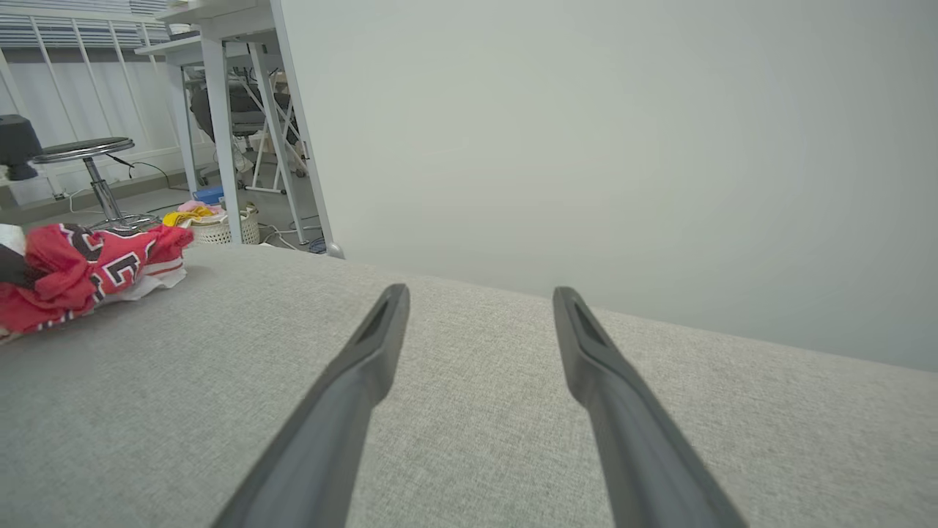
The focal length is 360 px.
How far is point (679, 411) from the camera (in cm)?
19.9
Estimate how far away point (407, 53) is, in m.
0.52
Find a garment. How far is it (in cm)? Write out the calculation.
Position in the image: (80, 276)
Edges: (80, 226), (102, 304)
Size in pixels = √((102 − 80)² + (304 − 226)²) = 81 px
True size ≈ 7.0 cm
Depth = focal length × true size ÷ size in pixels = 360 × 7.0 ÷ 81 = 31.1 cm
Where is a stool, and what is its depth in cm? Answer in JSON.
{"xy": [83, 151], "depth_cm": 121.8}
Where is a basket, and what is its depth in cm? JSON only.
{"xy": [219, 229], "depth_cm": 129.8}
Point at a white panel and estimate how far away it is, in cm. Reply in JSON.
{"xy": [587, 146], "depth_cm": 46.1}
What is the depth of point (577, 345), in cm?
8.3
